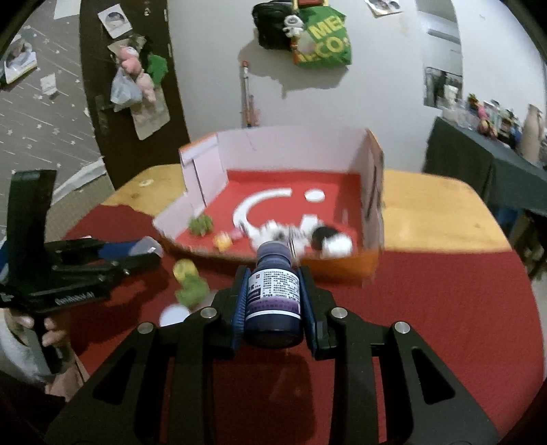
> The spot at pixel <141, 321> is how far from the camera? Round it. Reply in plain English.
The distance between the lens and the spot at pixel <141, 321> is 0.18 m.
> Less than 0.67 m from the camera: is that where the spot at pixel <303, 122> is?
No.
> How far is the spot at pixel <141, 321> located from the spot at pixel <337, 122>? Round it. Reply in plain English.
The distance separating the spot at pixel <141, 321> and the spot at pixel <337, 122> is roughly 1.42 m.
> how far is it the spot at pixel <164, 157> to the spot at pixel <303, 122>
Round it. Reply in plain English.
The 3D distance between the spot at pixel <164, 157> and the spot at pixel <303, 122> comes to 1.03 m.
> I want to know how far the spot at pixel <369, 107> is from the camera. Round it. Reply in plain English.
The depth of the spot at pixel <369, 107> is 1.09 m.
